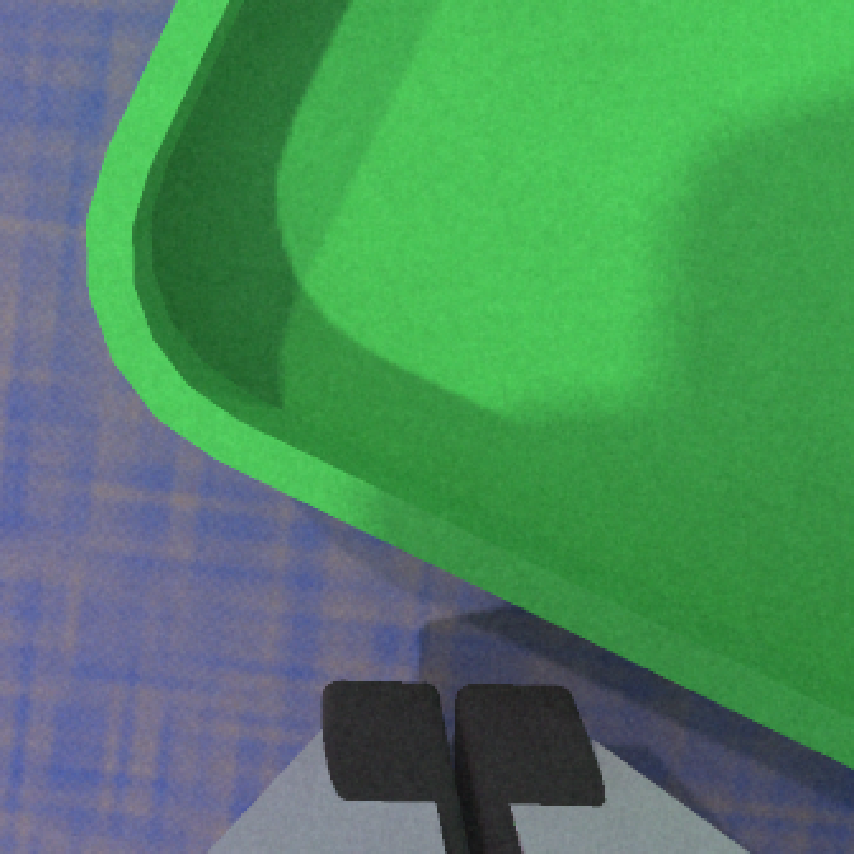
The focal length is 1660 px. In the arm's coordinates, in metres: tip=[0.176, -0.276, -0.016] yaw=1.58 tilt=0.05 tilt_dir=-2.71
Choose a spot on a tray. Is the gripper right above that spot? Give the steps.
Tray: pixel (667, 171)
Where the gripper would land: (437, 781)
Error right in the picture ≈ 0.014 m
Error up in the picture ≈ 0.045 m
Picture right, in the arm's axes = (cos(yaw), sin(yaw)) = (cos(1.58), sin(1.58)) = (-0.009, 1.000)
Picture up, in the arm's axes = (-sin(yaw), cos(yaw)) = (-1.000, -0.009)
Move = error right · picture right + error up · picture up = 0.014 · (-0.009, 1.000) + 0.045 · (-1.000, -0.009) = (-0.045, 0.014) m
New position = tip + move = (0.176, -0.276) + (-0.045, 0.014) = (0.131, -0.262) m
Length of the move = √((-0.045)² + 0.014²) = 0.047 m
Lined up (within 0.02 m)? 0.047 ≥ 0.02, so no
